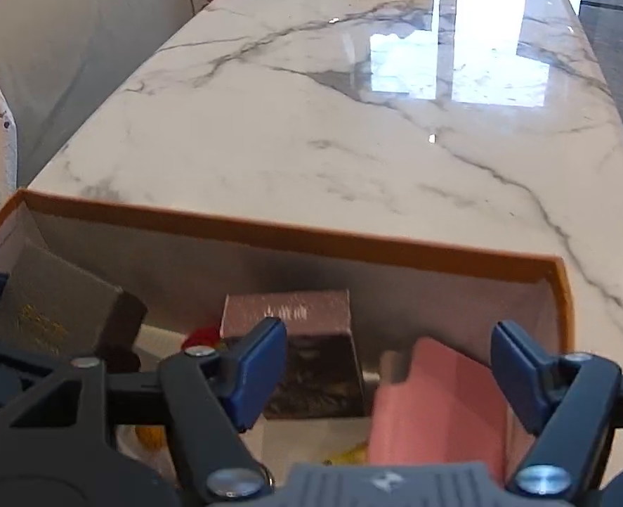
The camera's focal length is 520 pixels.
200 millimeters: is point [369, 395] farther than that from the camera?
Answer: yes
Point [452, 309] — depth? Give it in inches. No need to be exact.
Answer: 9 inches
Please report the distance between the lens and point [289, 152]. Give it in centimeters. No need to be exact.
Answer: 47 centimeters
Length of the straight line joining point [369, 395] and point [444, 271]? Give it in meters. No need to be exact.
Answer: 0.10 meters
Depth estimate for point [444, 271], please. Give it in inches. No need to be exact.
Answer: 8 inches
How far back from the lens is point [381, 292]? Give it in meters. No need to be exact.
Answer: 0.23 meters
